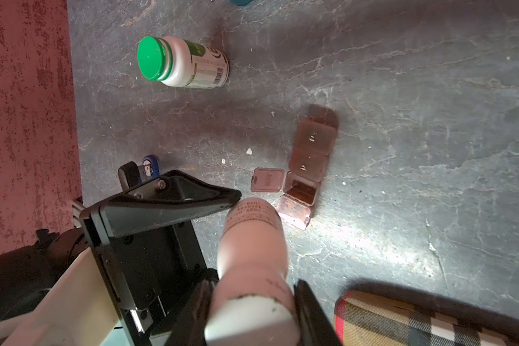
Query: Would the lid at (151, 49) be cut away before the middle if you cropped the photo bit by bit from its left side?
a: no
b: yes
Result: b
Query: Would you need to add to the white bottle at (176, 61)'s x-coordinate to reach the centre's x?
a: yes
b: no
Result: a
